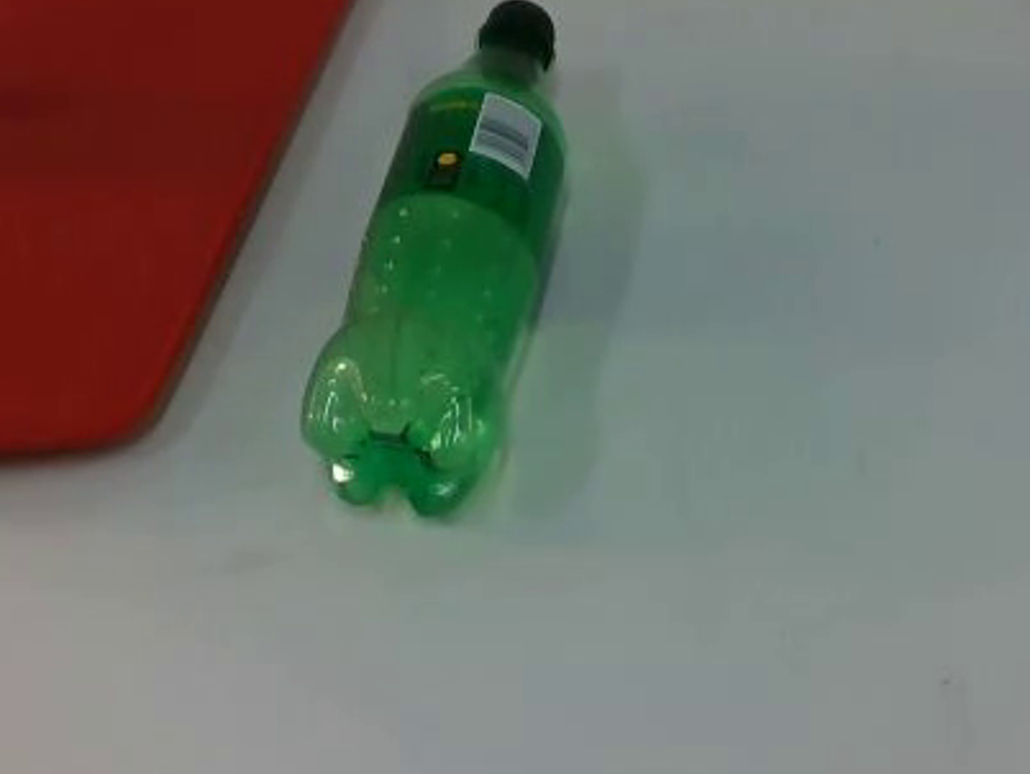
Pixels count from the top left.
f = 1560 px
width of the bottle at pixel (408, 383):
6.1 cm
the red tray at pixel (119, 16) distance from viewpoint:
69.9 cm
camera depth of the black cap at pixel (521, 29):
62.3 cm
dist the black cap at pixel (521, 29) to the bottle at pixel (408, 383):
20.8 cm
